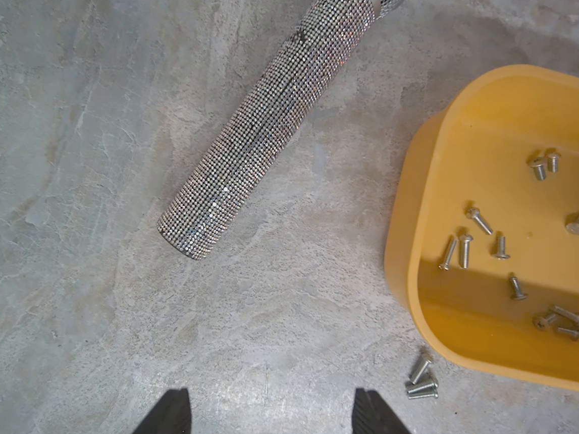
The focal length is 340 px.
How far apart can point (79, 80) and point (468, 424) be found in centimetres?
37.3

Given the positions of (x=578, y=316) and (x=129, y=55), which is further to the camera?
(x=578, y=316)

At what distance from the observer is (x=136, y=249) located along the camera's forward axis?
234 mm

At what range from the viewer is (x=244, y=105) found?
206mm

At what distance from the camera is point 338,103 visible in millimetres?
243

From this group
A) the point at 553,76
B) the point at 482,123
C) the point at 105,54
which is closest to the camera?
the point at 553,76

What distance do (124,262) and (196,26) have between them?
0.527ft

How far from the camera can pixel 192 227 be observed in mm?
202

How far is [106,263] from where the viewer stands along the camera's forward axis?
0.232 meters

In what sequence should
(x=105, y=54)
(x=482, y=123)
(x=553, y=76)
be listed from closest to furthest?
(x=553, y=76)
(x=105, y=54)
(x=482, y=123)

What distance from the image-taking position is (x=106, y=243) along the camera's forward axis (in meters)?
0.231

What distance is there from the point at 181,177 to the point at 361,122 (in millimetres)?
134

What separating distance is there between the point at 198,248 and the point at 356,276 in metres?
0.118

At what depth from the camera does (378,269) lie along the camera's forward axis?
0.844 ft

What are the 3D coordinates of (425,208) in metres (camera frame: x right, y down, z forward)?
(0.075, -0.004, 0.193)

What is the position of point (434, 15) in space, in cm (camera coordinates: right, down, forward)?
(10.5, -13.7, 24.6)

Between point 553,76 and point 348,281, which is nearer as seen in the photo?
point 553,76

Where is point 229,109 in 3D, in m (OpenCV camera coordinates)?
(-0.043, -0.071, 0.234)

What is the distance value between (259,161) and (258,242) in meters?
0.062

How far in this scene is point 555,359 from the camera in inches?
9.32

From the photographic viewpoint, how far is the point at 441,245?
0.844 feet

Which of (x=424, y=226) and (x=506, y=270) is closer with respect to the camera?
(x=424, y=226)

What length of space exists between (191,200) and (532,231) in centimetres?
25.2
